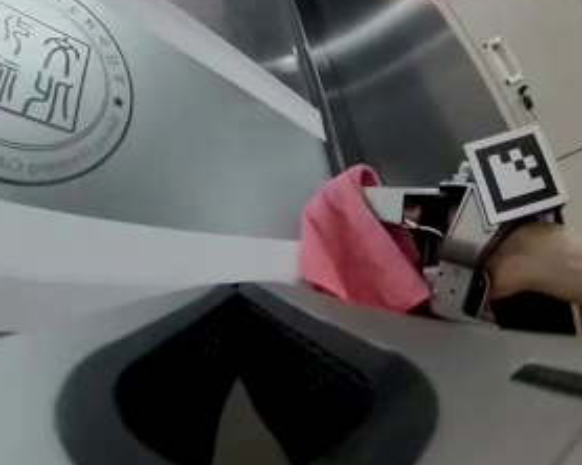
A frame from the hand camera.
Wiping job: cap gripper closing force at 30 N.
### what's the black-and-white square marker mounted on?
the hand-held gripper device

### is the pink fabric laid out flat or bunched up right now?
It's bunched up and draped, not laid flat.

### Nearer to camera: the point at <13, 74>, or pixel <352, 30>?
point at <13, 74>

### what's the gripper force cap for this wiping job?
The closing force is capped at 30 N.

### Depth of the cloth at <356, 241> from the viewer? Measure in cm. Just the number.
28.4

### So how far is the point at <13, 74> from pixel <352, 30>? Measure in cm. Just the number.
56.8

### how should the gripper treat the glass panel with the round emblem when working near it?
touch lightly, don't knock it

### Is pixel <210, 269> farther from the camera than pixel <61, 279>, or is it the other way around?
pixel <210, 269>

